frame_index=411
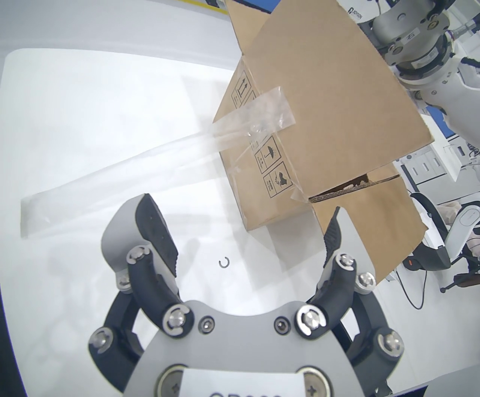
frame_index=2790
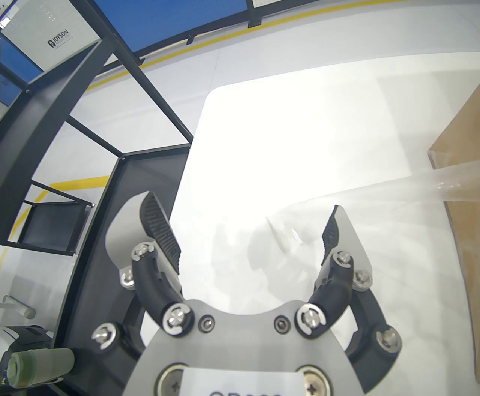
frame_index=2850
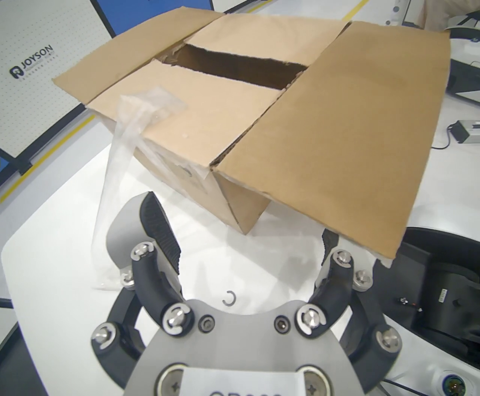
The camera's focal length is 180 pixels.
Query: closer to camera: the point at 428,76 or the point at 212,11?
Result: It looks like the point at 428,76 is nearer.
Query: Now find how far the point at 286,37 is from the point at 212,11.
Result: Just about 20.6 centimeters.
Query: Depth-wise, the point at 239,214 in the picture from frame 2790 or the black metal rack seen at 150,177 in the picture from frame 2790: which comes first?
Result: The point at 239,214 in the picture from frame 2790 is closest.
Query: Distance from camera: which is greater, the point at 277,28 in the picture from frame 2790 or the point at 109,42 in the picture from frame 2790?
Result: The point at 277,28 in the picture from frame 2790 is the farther one.
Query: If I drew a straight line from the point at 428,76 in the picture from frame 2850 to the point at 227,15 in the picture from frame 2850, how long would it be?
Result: Looks like 33.6 centimeters.
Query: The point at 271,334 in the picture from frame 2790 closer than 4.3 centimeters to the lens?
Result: No
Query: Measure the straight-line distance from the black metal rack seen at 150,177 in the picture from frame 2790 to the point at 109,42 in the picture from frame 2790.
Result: Around 40.3 centimeters.
